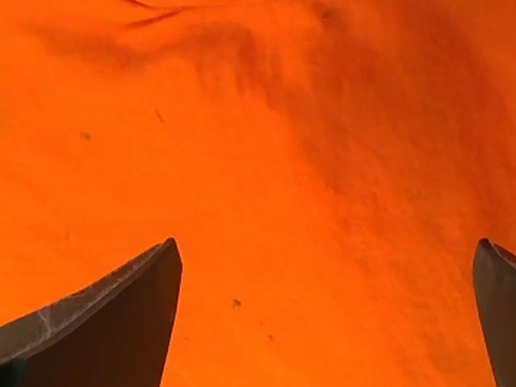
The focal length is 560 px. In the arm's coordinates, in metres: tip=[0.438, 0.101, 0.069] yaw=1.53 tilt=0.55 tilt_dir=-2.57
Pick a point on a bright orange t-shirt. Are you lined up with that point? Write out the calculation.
Bright orange t-shirt: pixel (345, 56)
Spot straight below the gripper: (378, 178)
Error right in the image ≈ -0.012 m
Error up in the image ≈ 0.042 m
Image right, in the arm's axes = (cos(yaw), sin(yaw)) = (cos(1.53), sin(1.53)) = (0.041, 0.999)
Image up, in the arm's axes = (-sin(yaw), cos(yaw)) = (-0.999, 0.041)
Move = error right × image right + error up × image up = -0.012 × (0.041, 0.999) + 0.042 × (-0.999, 0.041) = (-0.042, -0.010) m
Goal = tip + move = (0.438, 0.101) + (-0.042, -0.010) = (0.396, 0.091) m
Length of the move = √((-0.042)² + (-0.010)²) = 0.043 m
Lined up (within 0.02 m)? 0.043 ≥ 0.02, so no
